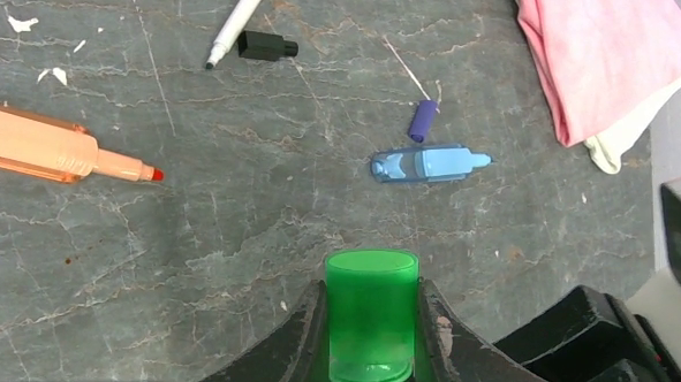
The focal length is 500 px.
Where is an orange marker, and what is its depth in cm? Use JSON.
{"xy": [23, 144], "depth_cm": 20.7}
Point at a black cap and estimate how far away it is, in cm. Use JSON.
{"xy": [267, 45], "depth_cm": 27.9}
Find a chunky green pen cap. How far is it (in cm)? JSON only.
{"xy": [372, 328], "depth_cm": 13.9}
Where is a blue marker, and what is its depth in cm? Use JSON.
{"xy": [429, 165], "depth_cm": 34.7}
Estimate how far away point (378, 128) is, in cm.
33.8
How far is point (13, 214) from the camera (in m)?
0.214
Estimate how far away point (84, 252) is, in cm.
22.9
